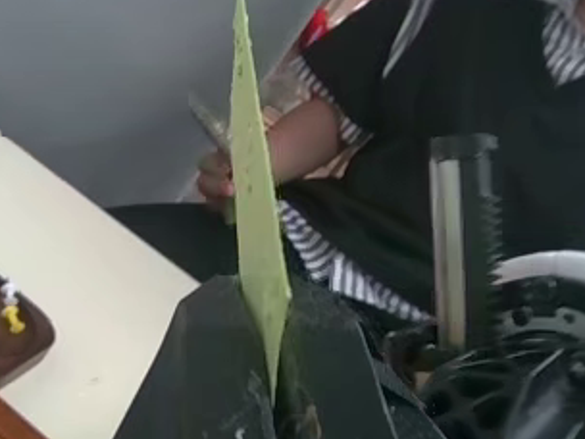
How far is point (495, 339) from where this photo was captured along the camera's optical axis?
0.539 feet

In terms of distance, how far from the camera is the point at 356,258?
3.069 feet

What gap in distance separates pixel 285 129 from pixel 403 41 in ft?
0.585

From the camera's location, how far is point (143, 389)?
71 mm

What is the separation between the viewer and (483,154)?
17.4 cm

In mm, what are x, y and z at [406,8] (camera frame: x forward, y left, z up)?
(945, -135, 254)

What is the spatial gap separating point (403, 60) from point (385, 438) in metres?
0.912

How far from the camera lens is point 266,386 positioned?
0.071 metres

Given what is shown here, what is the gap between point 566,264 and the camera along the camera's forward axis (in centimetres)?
18.3

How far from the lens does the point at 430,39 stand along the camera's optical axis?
37.04 inches

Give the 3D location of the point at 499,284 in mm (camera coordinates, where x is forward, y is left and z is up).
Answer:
(171, -44, -14)

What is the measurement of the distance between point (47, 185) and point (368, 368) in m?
0.601

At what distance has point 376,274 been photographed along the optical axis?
929 millimetres

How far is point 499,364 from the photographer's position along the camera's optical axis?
0.492ft

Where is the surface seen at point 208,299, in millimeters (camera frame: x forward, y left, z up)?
(83, 9, -9)

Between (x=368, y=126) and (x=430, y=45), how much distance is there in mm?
119

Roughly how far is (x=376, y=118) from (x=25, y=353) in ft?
2.238
